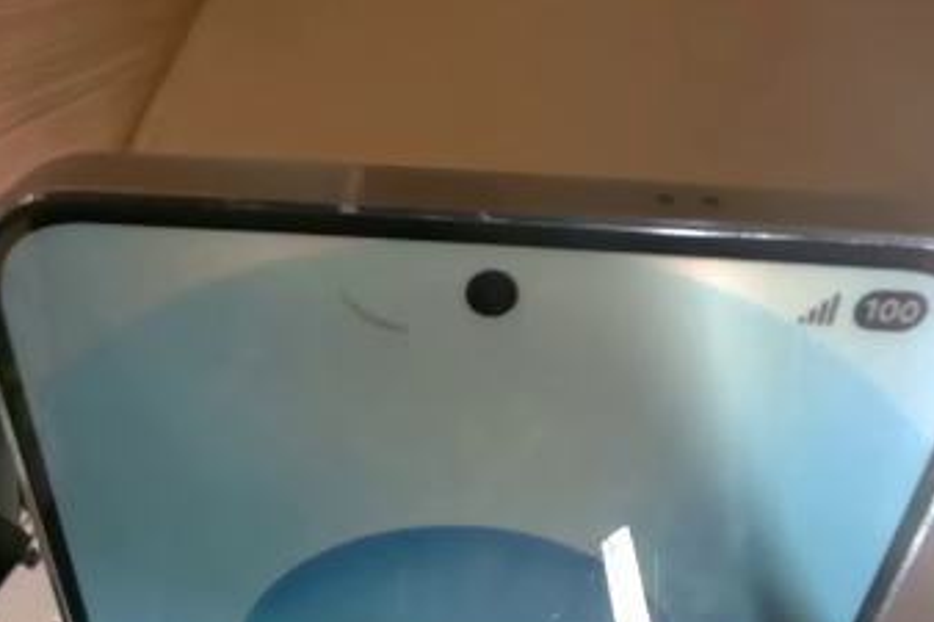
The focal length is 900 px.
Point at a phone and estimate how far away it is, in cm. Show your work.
Pixel: (493, 443)
Edge pixels: (39, 524), (906, 560)
Size in pixels = sqrt((906 - 39)^2 + (560 - 524)^2) = 868 px
True size ≈ 7.4 cm
Depth = focal length * true size / size in pixels = 900 * 7.4 / 868 = 7.7 cm
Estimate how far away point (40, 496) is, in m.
0.074
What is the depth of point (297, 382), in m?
0.068
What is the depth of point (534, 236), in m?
0.063
